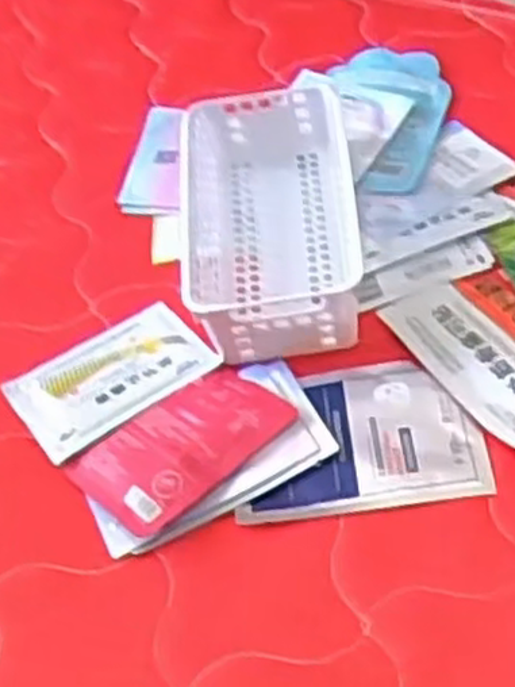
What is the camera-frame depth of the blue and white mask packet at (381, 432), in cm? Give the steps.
Edge pixels: (234, 511), (494, 476)
Actual size parallel to the image plane ≈ 17.9 cm
Apparent size = √((494 - 234)² + (511 - 476)²) = 262 px
Focal length ≈ 970 px
Depth = focal length × actual size / apparent size = 970 × 17.9 / 262 = 66.3 cm
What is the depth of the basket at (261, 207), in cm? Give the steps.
Edge pixels: (270, 90), (270, 360)
Actual size parallel to the image plane ≈ 21.3 cm
Apparent size = 360 - 90 = 270 px
Depth = focal length × actual size / apparent size = 970 × 21.3 / 270 = 76.5 cm
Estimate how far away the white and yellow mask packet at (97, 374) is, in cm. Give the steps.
Edge pixels: (26, 428), (188, 326)
Actual size parallel to the image plane ≈ 14.2 cm
Apparent size = √((188 - 26)² + (428 - 326)²) = 191 px
Depth = focal length × actual size / apparent size = 970 × 14.2 / 191 = 72.1 cm
